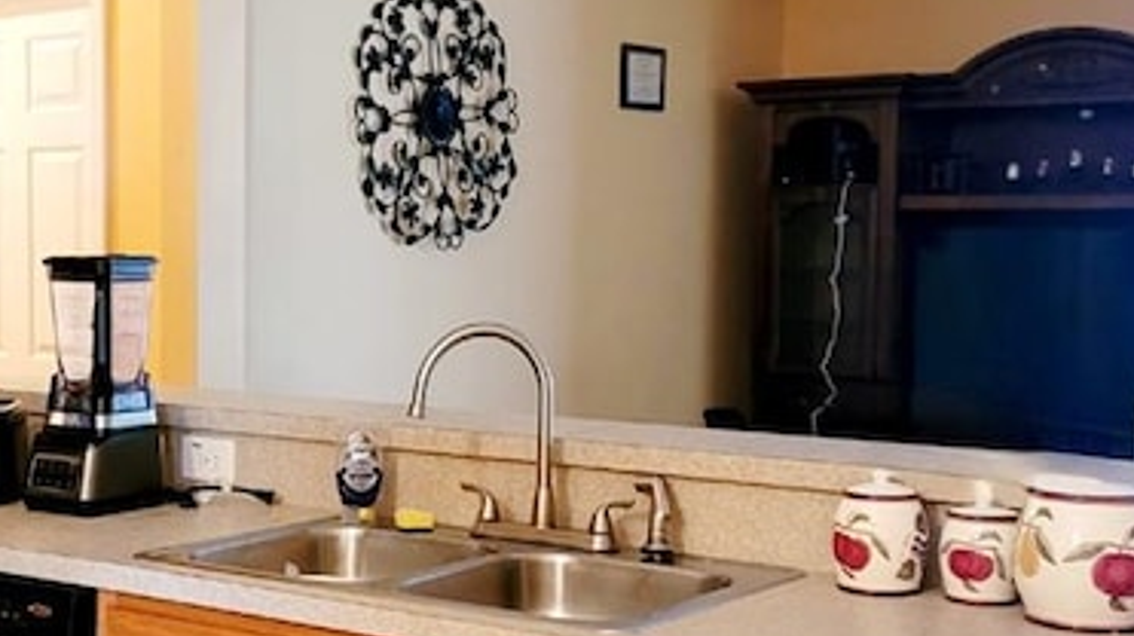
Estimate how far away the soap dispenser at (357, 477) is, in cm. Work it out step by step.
Endpoints: (360, 431), (360, 525)
Physical span: about 15.1 cm
Span in pixels = 525 - 431 = 94 px
Focal length: about 1810 px
Distance from the camera = focal length * physical span / span in pixels = 1810 * 15.1 / 94 = 290.8 cm
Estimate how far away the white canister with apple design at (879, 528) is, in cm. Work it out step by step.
Endpoints: (879, 473), (879, 597)
Physical span: about 16.3 cm
Span in pixels = 597 - 473 = 124 px
Distance from the camera = focal length * physical span / span in pixels = 1810 * 16.3 / 124 = 237.9 cm
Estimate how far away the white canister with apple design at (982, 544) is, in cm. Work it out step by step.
Endpoints: (978, 482), (976, 606)
Physical span: about 15.9 cm
Span in pixels = sqrt((978 - 976)^2 + (606 - 482)^2) = 124 px
Distance from the camera = focal length * physical span / span in pixels = 1810 * 15.9 / 124 = 232.1 cm
